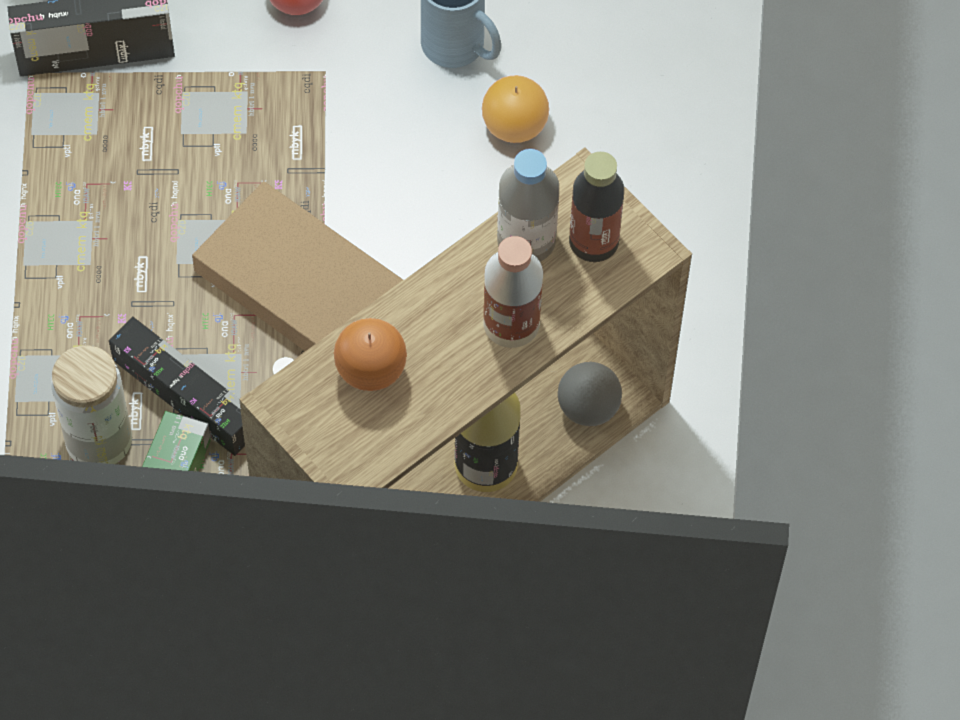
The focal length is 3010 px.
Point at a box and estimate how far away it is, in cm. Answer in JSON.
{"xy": [88, 34], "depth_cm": 327.7}
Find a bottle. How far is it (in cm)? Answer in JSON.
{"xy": [512, 294], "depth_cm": 273.6}
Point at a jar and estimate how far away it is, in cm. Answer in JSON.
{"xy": [91, 405], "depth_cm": 298.0}
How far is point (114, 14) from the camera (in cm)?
326.3
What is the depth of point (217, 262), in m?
3.179
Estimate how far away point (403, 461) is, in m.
2.767
